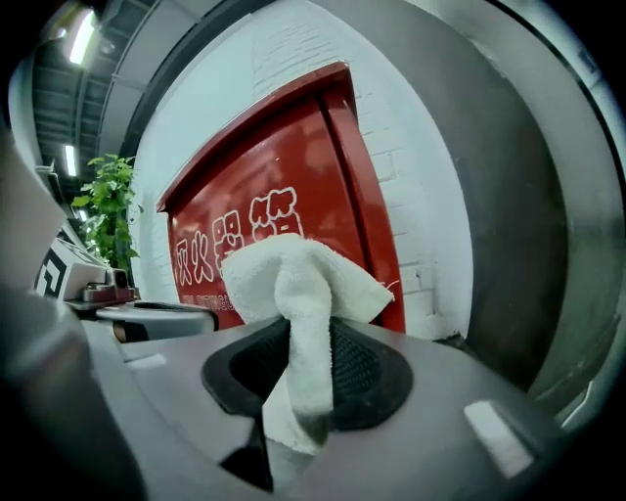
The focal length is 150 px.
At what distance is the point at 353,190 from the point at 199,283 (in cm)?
21.0

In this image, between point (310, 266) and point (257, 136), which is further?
point (257, 136)

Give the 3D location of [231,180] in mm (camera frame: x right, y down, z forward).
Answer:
(-84, -69, 138)

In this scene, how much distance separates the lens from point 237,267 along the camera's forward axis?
0.106 metres

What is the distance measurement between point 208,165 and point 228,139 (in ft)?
0.164

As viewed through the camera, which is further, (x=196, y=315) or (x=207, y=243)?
(x=207, y=243)

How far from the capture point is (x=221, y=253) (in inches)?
5.68

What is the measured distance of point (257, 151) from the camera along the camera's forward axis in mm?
125

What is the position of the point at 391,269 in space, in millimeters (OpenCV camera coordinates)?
(54, 16, 91)

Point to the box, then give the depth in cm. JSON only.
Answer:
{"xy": [292, 186], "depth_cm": 11.2}

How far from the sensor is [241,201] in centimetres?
13.2

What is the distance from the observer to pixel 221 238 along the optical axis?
0.471 feet

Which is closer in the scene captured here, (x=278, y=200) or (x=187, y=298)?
(x=278, y=200)

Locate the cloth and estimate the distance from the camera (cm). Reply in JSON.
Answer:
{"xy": [292, 293], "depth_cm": 9.2}

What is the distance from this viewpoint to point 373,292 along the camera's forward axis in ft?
0.331

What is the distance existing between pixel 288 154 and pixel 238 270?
103 mm

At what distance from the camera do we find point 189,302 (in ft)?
0.598

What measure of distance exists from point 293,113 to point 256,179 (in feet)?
0.235

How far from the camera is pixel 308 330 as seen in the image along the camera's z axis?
0.085 meters
